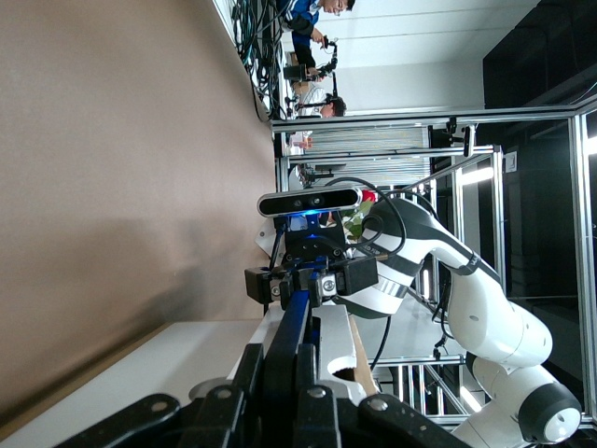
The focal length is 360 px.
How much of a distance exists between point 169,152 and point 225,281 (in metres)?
0.292

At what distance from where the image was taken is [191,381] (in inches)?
9.73

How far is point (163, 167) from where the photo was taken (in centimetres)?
42.2

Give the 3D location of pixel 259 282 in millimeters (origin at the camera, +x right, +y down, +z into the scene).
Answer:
(-38, 49, 327)

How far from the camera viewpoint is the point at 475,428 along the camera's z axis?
701 mm

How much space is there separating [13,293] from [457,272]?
1.859ft

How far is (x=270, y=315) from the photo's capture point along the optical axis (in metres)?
0.299

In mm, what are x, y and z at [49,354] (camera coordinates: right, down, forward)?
(-165, 83, 236)

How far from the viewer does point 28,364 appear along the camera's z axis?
0.720 ft

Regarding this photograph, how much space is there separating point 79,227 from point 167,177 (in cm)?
17.4

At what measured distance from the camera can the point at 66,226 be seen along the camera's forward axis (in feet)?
0.840

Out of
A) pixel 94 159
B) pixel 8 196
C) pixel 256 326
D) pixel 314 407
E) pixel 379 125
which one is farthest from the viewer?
pixel 379 125

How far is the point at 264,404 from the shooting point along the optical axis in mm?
137

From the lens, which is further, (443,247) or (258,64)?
(258,64)

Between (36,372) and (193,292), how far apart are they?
0.906ft

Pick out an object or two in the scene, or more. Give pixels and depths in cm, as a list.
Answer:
- bar [299,313]: 21.8 cm

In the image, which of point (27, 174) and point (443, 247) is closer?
point (27, 174)

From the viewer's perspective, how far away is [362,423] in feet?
0.351
